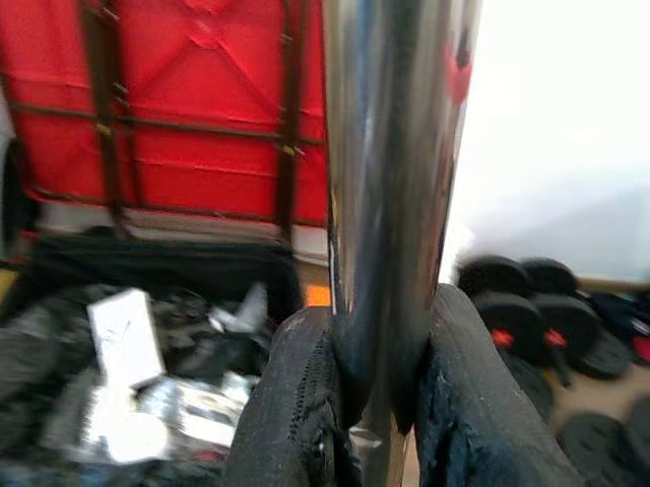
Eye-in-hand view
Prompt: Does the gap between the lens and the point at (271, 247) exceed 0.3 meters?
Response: Yes

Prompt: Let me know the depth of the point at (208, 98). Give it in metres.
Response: 0.894

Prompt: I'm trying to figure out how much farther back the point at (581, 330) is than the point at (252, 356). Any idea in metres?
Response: 0.220

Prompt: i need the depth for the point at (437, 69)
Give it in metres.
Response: 0.082

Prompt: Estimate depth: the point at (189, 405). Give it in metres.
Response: 0.659

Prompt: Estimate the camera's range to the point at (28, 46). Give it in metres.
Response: 0.841

